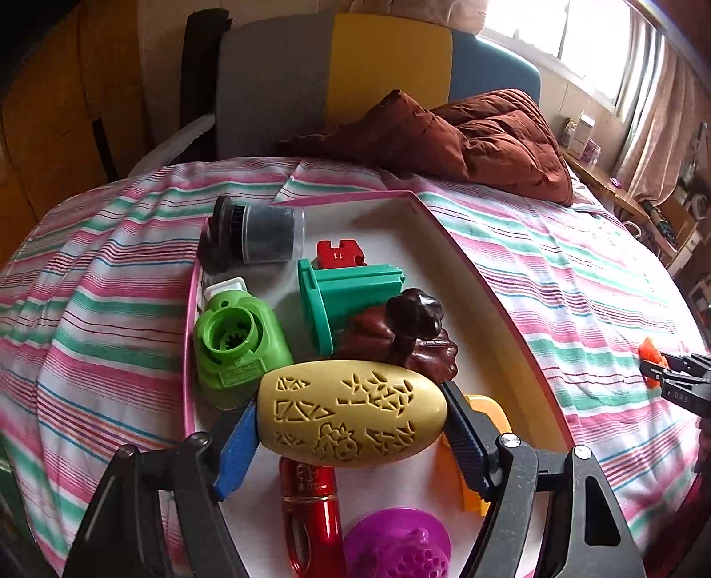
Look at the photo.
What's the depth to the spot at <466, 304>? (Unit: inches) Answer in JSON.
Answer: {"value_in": 7.4}
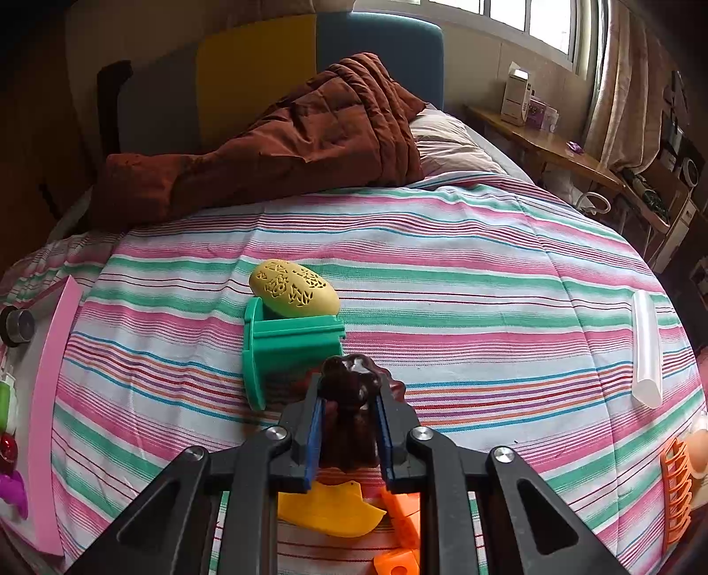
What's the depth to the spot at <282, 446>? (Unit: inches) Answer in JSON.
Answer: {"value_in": 2.9}
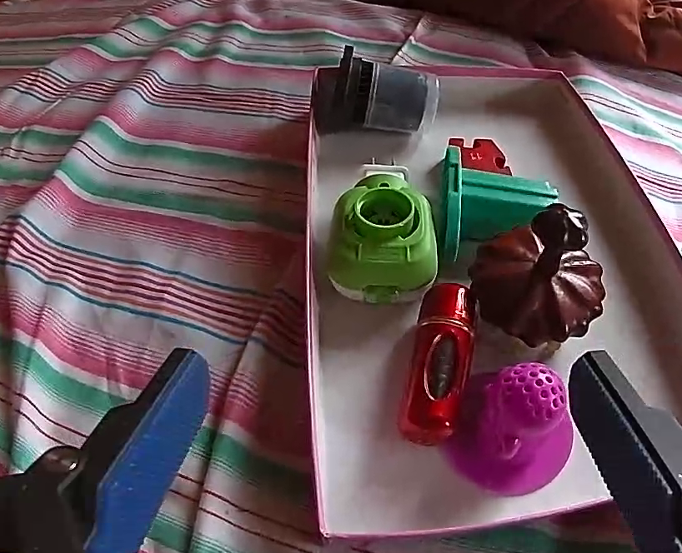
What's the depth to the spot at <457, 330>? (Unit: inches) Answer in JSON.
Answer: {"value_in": 8.3}
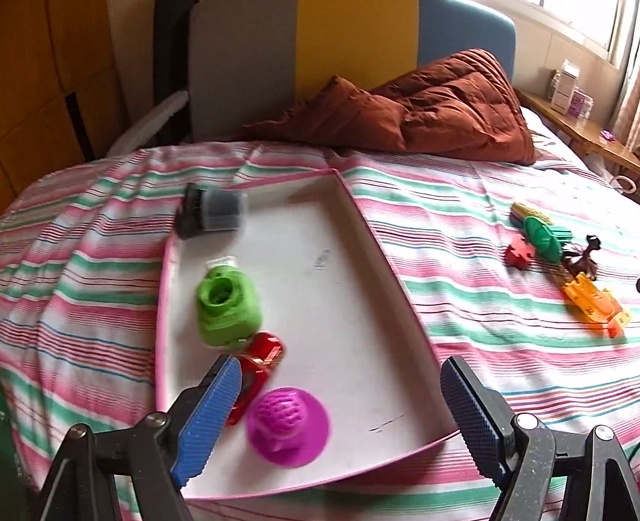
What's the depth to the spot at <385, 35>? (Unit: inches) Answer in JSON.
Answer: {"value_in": 28.8}
